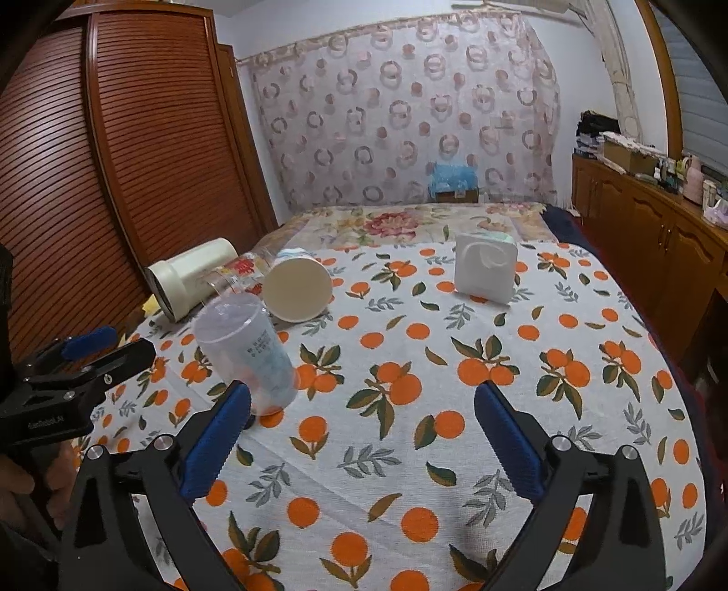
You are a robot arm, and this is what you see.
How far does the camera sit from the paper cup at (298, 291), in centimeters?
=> around 28 cm
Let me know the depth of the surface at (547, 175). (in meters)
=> around 1.57 m
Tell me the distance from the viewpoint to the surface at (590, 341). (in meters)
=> around 0.19 m
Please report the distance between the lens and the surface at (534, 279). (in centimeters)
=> around 27 cm
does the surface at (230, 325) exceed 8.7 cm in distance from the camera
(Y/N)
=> Y
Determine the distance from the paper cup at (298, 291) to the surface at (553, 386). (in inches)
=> around 10 in
